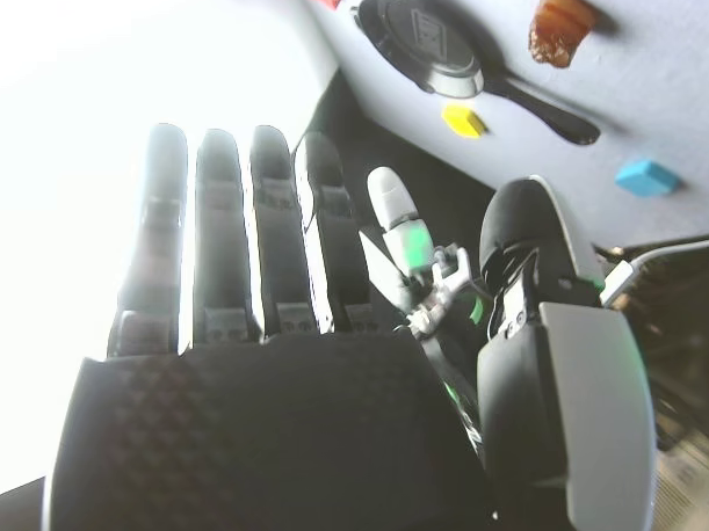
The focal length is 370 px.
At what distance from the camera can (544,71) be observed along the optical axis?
34.6cm

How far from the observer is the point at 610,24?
256mm

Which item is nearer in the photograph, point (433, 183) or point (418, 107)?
point (418, 107)

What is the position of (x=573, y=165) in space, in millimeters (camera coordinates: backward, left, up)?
(-485, -290, 133)

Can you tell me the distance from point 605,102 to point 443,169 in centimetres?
51.4

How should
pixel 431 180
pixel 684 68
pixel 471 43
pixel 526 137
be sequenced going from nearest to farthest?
pixel 684 68, pixel 471 43, pixel 526 137, pixel 431 180

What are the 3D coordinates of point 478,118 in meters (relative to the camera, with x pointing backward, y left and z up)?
(-0.526, -0.175, 0.207)

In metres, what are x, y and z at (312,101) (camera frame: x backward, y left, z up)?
(-0.677, 0.075, 0.295)

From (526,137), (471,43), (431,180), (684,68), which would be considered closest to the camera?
(684,68)

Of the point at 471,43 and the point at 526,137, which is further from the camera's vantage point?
the point at 526,137

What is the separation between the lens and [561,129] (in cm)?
37.8

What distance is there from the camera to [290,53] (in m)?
0.584

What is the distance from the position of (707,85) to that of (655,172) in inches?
5.53

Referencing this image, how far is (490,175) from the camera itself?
2.370 feet

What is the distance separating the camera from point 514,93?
1.280ft

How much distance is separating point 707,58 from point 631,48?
0.048 metres

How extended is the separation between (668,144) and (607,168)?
10.8 centimetres

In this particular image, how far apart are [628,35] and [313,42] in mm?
467

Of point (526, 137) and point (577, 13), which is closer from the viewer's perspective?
point (577, 13)

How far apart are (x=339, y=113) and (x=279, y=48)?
210 mm

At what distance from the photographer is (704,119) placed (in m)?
0.282

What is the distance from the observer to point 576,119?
0.364 m

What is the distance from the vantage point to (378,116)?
771 mm
